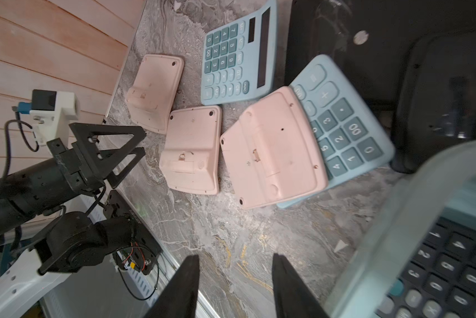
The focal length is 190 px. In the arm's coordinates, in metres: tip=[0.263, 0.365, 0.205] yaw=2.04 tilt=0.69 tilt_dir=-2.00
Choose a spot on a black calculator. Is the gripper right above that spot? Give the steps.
Black calculator: at (458, 283)
Spot straight below the gripper: (300, 204)
Gap right in the picture ≈ 0.139 m
Gap up in the picture ≈ -0.048 m
Picture right, in the arm's axes = (cos(yaw), sin(yaw)) = (cos(2.04), sin(2.04)) = (-0.452, 0.892)
Picture up, in the arm's axes = (-sin(yaw), cos(yaw)) = (-0.892, -0.452)
Move = gap right · picture right + gap up · picture up = 0.139 · (-0.452, 0.892) + (-0.048) · (-0.892, -0.452) = (-0.020, 0.146) m
Target = tip + move = (0.263, 0.365) + (-0.020, 0.146) = (0.243, 0.511) m
Length of the move = √((-0.020)² + 0.146²) = 0.147 m
Lined up (within 0.02 m)? 0.147 ≥ 0.02, so no
